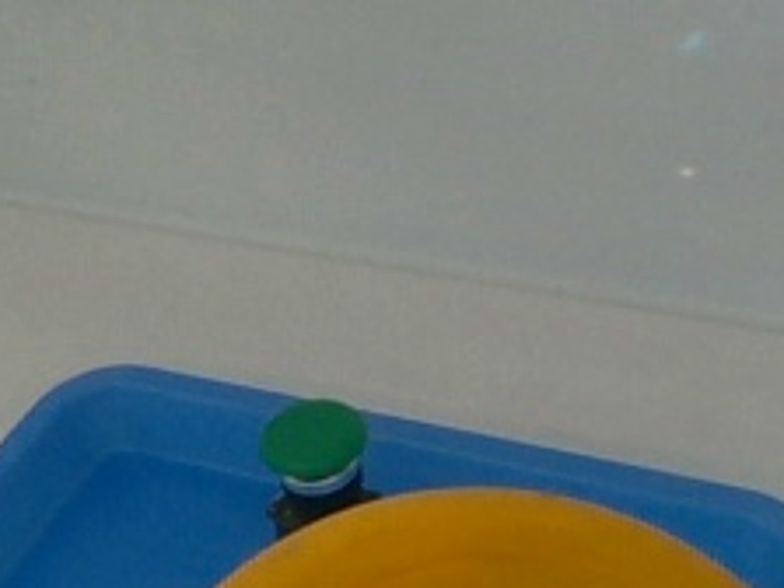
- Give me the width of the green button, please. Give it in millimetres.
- Roughly 35 mm
